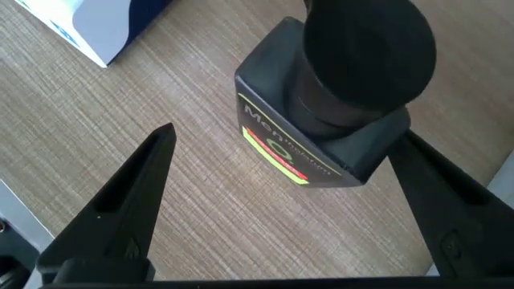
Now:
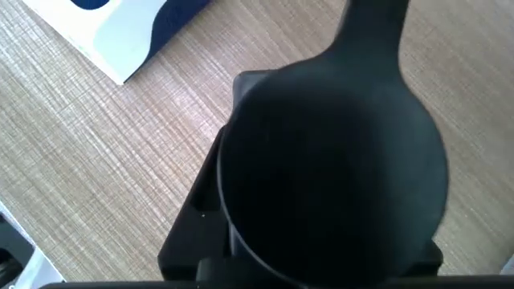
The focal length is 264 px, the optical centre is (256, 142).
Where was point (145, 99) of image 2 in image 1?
[128, 80]
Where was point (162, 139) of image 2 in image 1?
[145, 115]
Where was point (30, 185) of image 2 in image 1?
[27, 162]
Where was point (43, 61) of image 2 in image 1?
[34, 52]
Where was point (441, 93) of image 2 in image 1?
hidden
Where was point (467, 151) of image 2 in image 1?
[427, 110]
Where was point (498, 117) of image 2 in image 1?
[454, 77]
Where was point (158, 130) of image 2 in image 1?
[141, 107]
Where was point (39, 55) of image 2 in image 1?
[30, 47]
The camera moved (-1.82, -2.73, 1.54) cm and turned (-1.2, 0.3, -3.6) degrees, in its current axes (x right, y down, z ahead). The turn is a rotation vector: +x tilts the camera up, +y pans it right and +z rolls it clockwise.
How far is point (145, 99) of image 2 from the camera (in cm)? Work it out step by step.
Match in image 1: (128, 80)
Lens distortion: small
Without the rotation = (128, 80) rotated by (1.2, -0.3, 3.6) degrees = (130, 66)
Parallax in y = 66 − 99 = -33 px
Pixels from centre = 66 − 142 = -76 px
Depth = (focal length × move down − pixels from centre × move ahead) ÷ parallax = (264 × (-2.73) − (-76) × 1.54) ÷ (-33) = (-720.72 − (-117.04)) ÷ (-33) = -603.68 ÷ (-33) = 18.3 cm
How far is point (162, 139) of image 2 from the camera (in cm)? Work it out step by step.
Match in image 1: (145, 115)
Lens distortion: small
Without the rotation = (145, 115) rotated by (1.2, -0.3, 3.6) degrees = (145, 102)
Parallax in y = 102 − 139 = -37 px
Pixels from centre = 102 − 142 = -40 px
Depth = (focal length × move down − pixels from centre × move ahead) ÷ parallax = (264 × (-2.73) − (-40) × 1.54) ÷ (-37) = (-720.72 − (-61.6)) ÷ (-37) = -659.12 ÷ (-37) = 17.8 cm
